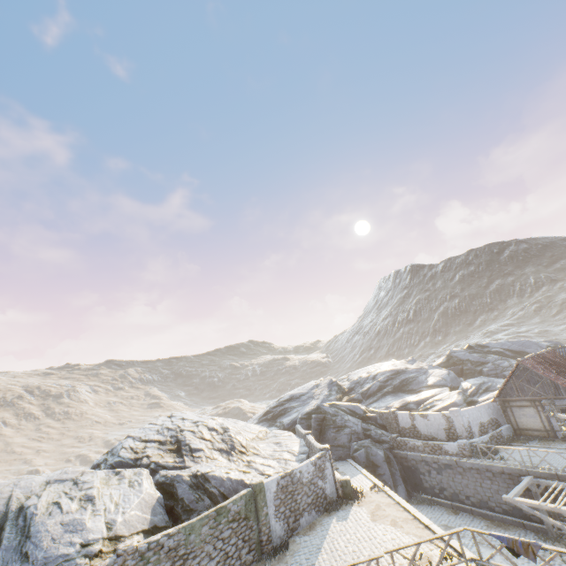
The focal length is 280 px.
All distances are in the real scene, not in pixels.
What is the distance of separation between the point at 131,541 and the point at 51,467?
8948 centimetres

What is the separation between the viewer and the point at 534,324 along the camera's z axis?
71750mm

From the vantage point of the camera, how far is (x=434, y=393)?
107 ft

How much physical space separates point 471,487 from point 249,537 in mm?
16530

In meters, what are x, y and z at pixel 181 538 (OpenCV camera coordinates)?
(-4.39, 11.07, 12.27)

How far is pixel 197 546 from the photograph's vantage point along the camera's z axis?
41.1 ft

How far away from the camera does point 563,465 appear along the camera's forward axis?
1725 centimetres

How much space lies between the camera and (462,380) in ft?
123

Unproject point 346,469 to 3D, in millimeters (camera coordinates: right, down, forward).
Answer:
(5293, 15582, 23688)

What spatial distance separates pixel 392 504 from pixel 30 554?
17.4 m

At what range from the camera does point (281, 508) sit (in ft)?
51.4

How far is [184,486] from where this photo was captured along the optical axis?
52.4 ft

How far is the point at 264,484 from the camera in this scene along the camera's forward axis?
1552 centimetres

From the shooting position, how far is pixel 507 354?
3938cm

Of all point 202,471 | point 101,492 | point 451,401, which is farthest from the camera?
point 451,401

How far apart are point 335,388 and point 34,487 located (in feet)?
98.2

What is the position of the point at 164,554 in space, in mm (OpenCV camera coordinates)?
(-4882, 11246, 11703)

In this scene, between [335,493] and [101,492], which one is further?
[335,493]

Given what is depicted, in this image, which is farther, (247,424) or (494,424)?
(247,424)

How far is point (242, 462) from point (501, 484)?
1781 centimetres

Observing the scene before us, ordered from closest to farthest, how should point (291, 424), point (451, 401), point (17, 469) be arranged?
point (451, 401) → point (291, 424) → point (17, 469)

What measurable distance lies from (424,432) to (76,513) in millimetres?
24818

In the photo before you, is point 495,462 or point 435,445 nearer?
point 495,462
